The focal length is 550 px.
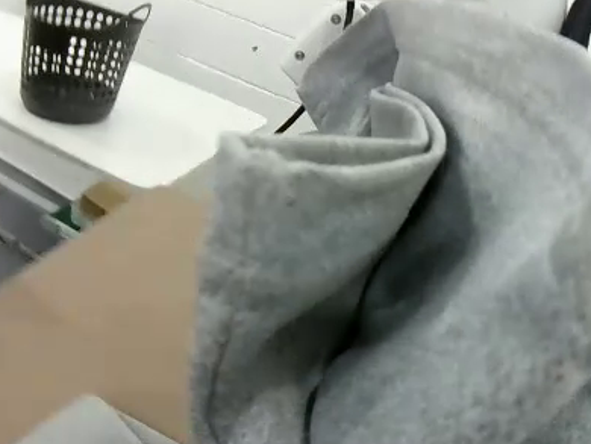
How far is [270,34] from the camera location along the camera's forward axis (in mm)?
1634

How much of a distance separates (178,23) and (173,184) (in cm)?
103.3

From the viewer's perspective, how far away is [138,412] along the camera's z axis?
1.549 feet

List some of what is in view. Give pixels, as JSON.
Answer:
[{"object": "training pants", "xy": [511, 296]}]

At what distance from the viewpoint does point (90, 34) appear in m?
0.84

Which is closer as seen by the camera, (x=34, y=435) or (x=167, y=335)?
(x=34, y=435)

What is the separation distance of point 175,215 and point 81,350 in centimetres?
30.7

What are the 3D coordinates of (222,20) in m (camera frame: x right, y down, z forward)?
(-0.234, -0.639, 1.653)

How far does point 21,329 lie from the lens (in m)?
0.50

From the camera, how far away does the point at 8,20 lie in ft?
4.51

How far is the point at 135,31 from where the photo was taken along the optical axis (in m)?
0.90

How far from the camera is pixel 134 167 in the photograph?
0.88 m

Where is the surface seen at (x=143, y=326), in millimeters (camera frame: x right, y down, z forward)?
(-165, 113, 572)

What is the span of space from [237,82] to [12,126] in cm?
92.9

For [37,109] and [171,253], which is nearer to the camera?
[171,253]

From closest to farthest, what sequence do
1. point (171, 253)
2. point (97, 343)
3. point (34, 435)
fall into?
1. point (34, 435)
2. point (97, 343)
3. point (171, 253)

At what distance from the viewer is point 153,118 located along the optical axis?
1064 millimetres

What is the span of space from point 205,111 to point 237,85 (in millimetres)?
554
